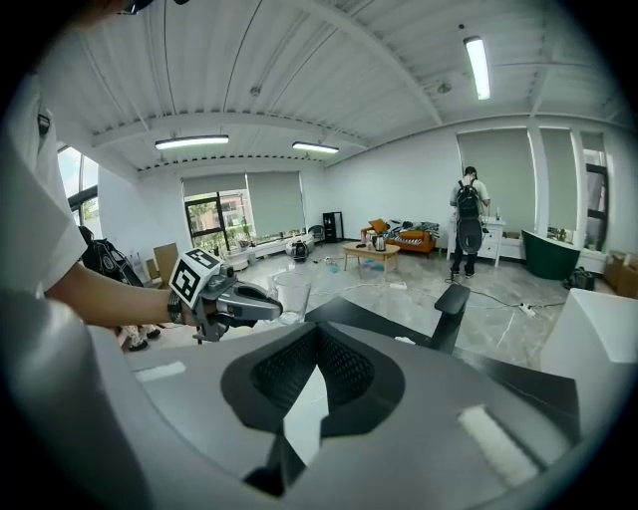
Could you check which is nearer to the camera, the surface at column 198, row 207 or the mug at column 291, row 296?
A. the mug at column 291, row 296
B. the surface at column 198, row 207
A.
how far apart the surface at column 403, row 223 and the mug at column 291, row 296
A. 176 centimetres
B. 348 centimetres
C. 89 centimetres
B.
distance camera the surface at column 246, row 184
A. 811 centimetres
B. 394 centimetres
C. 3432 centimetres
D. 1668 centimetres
B.
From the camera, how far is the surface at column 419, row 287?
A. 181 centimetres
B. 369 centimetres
A.
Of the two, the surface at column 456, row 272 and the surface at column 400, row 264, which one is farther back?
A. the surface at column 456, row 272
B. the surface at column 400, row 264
B.
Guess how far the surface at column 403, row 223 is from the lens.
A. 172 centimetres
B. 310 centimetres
B.
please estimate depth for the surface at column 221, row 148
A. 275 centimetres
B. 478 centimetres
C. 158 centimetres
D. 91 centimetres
A.
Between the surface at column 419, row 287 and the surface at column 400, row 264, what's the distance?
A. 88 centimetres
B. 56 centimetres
A.
